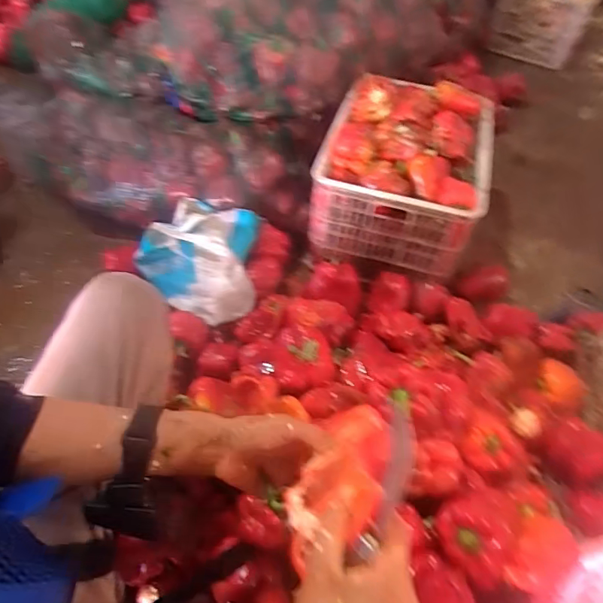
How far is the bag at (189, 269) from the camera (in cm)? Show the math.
Endpoints: (206, 203), (206, 324)
Real span ≈ 26.4 cm
Span in pixels = 324 - 203 = 121 px
Focal length ≈ 470 px
Distance from the camera = focal length × real span / span in pixels = 470 × 26.4 / 121 = 102.5 cm
